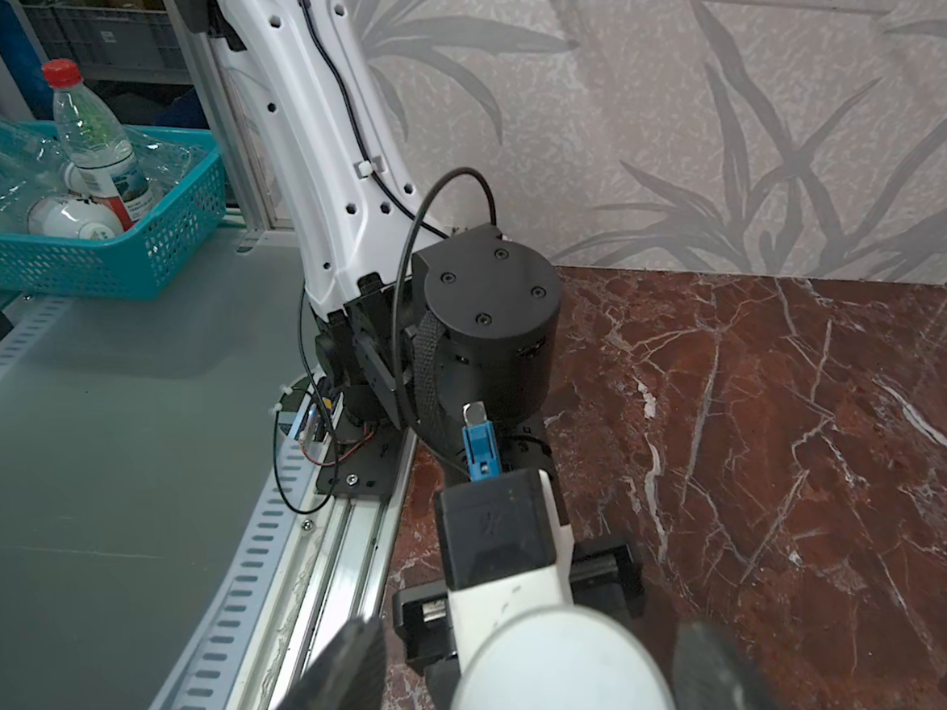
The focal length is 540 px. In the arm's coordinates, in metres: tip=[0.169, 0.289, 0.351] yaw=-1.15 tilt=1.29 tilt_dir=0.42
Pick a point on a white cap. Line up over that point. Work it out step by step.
White cap: pixel (562, 705)
Going straight down, the gripper lands at: (528, 642)
Error right in the picture ≈ 0.006 m
Error up in the picture ≈ -0.009 m
Picture right, in the arm's axes = (cos(yaw), sin(yaw)) = (cos(-1.15), sin(-1.15)) = (0.408, -0.913)
Picture up, in the arm's axes = (-sin(yaw), cos(yaw)) = (0.913, 0.408)
Move = error right · picture right + error up · picture up = 0.006 · (0.408, -0.913) + (-0.009) · (0.913, 0.408) = (-0.006, -0.009) m
Goal = tip + move = (0.169, 0.289) + (-0.006, -0.009) = (0.163, 0.280) m
Distance to move = √((-0.006)² + (-0.009)²) = 0.011 m
Lined up to begin with (within 0.02 m)? 0.011 < 0.02, so yes
